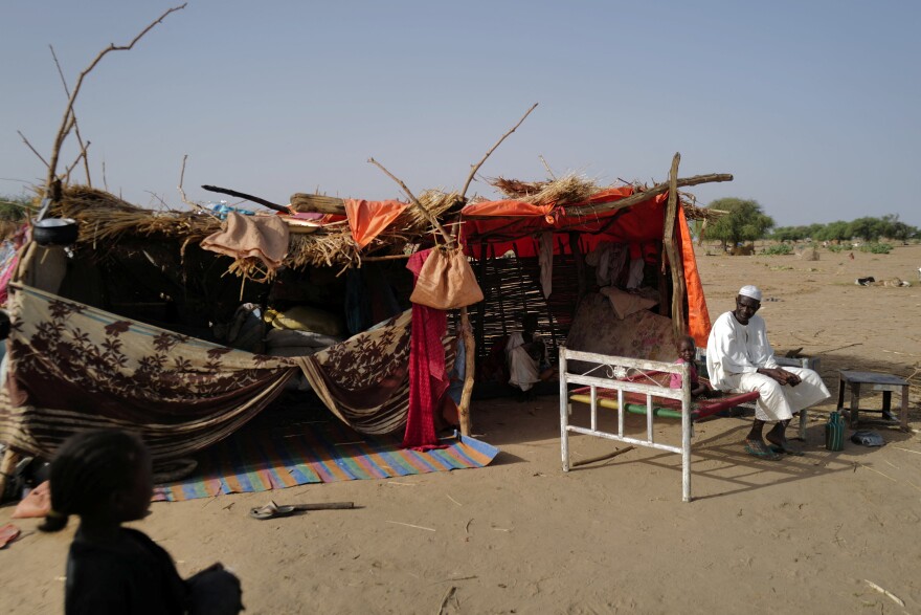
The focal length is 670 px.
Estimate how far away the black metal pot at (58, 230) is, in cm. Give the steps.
Edge pixels: (32, 231), (79, 231)
True size ≈ 35.7 cm
Apparent size = 79 - 32 = 47 px
Distance = focal length * true size / apparent size = 670 * 35.7 / 47 = 508.9 cm
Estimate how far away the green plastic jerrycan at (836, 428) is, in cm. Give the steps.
Edge pixels: (836, 411), (833, 451)
True size ≈ 35.8 cm
Apparent size = sqrt((836 - 833)^2 + (451 - 411)^2) = 40 px
Distance = focal length * true size / apparent size = 670 * 35.8 / 40 = 599.6 cm
